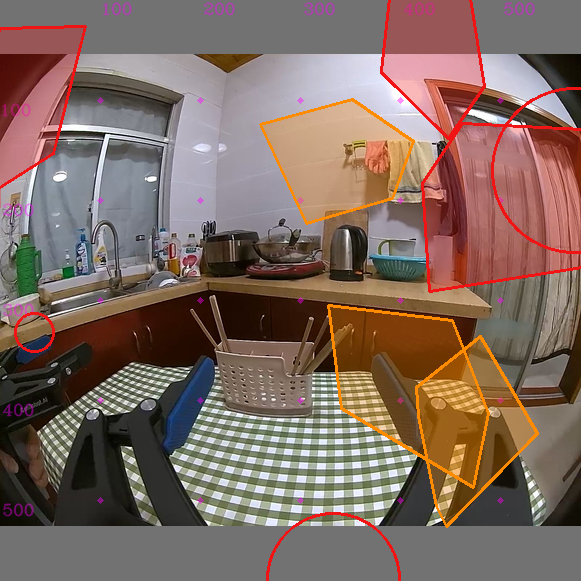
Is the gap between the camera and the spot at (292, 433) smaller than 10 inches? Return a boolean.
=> false
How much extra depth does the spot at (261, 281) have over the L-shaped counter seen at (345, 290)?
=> 9.6 inches
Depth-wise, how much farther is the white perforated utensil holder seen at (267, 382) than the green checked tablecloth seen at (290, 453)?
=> 3.1 inches
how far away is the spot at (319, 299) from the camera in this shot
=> 28.9 inches
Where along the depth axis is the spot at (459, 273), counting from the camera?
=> 35.4 inches
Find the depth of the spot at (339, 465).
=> 11.0 inches
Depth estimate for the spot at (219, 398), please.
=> 18.2 inches
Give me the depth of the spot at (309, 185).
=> 49.1 inches
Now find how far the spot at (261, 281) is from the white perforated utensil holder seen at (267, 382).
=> 24.1 inches
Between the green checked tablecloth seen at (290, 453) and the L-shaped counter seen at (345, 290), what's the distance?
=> 20.4 inches
